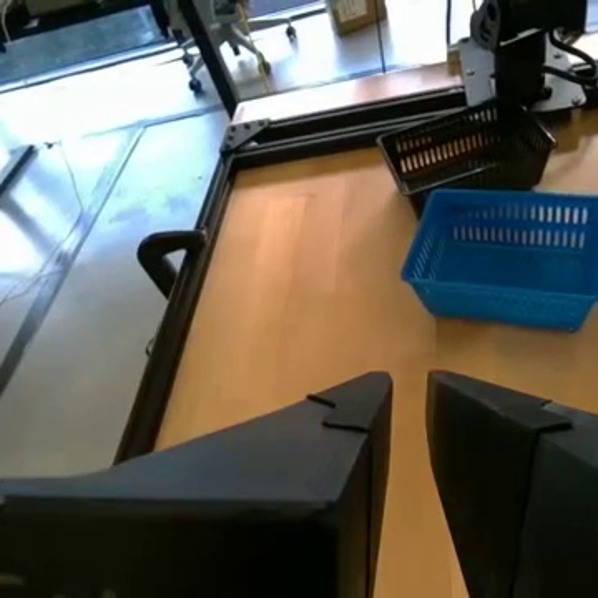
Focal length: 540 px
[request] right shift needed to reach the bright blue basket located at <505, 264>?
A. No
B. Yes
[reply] B. Yes
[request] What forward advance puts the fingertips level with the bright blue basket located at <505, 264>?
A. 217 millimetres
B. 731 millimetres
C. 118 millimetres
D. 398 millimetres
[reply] D. 398 millimetres
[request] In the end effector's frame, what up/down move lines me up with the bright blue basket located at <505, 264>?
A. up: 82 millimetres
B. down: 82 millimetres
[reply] B. down: 82 millimetres
